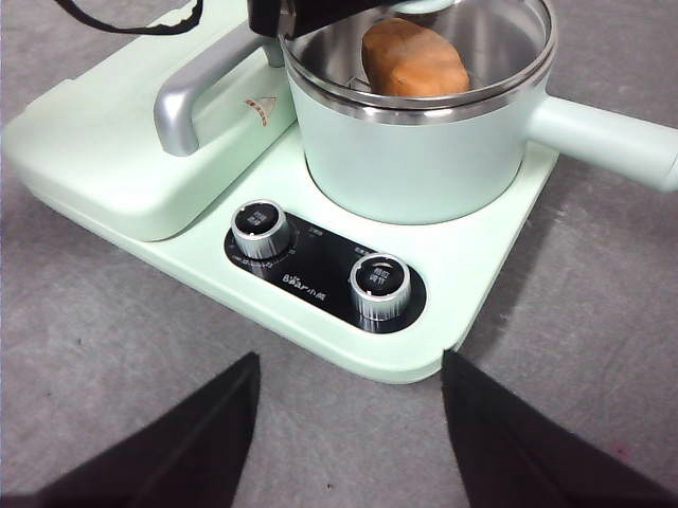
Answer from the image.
(1) The potato seen at (415, 59) sits on which side of the fingers, left or right? Answer in a sentence.
Solution: In this image, the potato seen at (415, 59) sits on the gripper's right.
(2) Up or down in my own frame, to aim at the potato seen at (415, 59)? Answer in a sentence.
Solution: In the camera picture, the vertical way to aim at the potato seen at (415, 59) is up.
(3) How far ahead of the fingertips is the potato seen at (415, 59), measured along the gripper's pointing direction? Answer in a sentence.
Solution: Along where the gripper points, the separation between its tips and the potato seen at (415, 59) is 19.0 cm.
